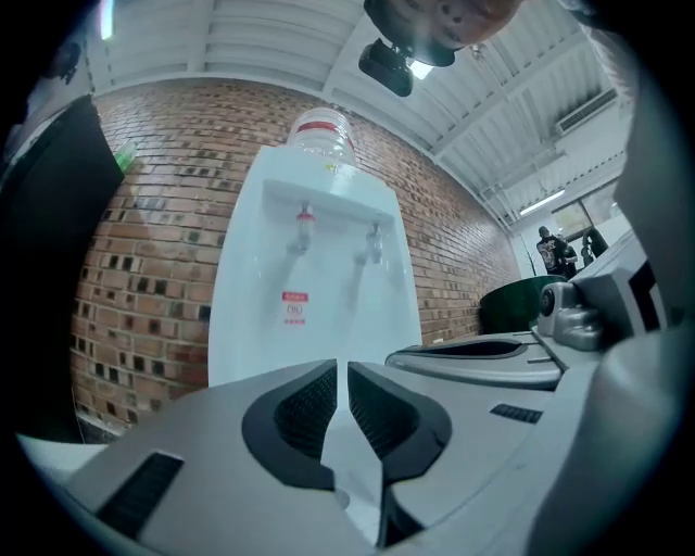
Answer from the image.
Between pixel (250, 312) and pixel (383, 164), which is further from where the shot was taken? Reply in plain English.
Of pixel (383, 164) and pixel (250, 312), the one farther from the camera is pixel (383, 164).
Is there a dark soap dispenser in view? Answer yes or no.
No
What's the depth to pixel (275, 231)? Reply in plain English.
The distance between the lens and pixel (275, 231) is 8.5 inches.
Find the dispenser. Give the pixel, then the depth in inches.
(316, 283), 8.9 inches
